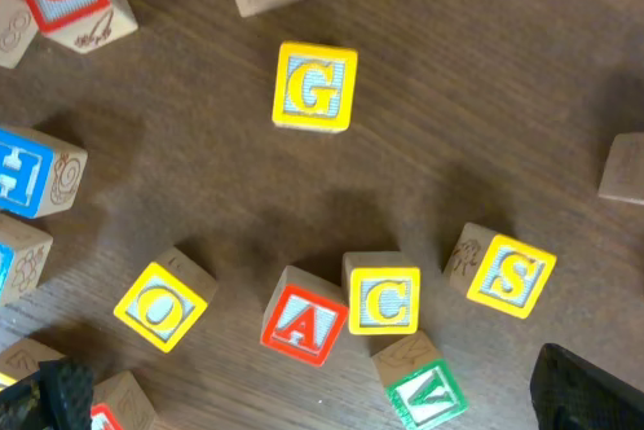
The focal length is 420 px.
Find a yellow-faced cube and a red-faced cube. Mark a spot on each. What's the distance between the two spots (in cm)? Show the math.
Yellow-faced cube: at (317, 67), depth ≈ 16.2 cm
Red-faced cube: at (305, 314), depth ≈ 18.0 cm
Offset in the image plane ≈ 9.8 cm
Depth offset = 18.0 - 16.2 = 1.8 cm
Distance = √(offset in the image plane² + depth offset²) = √(9.8² + 1.8²) = 10.0 cm
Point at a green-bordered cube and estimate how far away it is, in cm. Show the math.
Location: (418, 380)
Opposite edges: (390, 397), (447, 368)
Size in pixels = √((447 - 390)² + (397 - 368)²) = 64 px
Physical size ≈ 2.9 cm
Distance from the camera = focal length × physical size / size in pixels = 420 × 2.9 / 64 = 19.0 cm
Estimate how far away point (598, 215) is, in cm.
20.7
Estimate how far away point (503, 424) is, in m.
0.23
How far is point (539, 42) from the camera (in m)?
0.19
